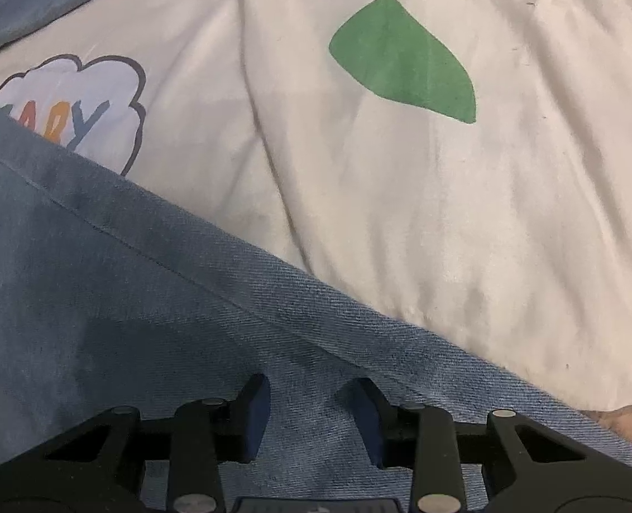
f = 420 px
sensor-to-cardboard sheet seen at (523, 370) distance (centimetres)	not in frame
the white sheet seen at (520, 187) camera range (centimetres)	15
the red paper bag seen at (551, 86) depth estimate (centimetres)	red paper bag not found
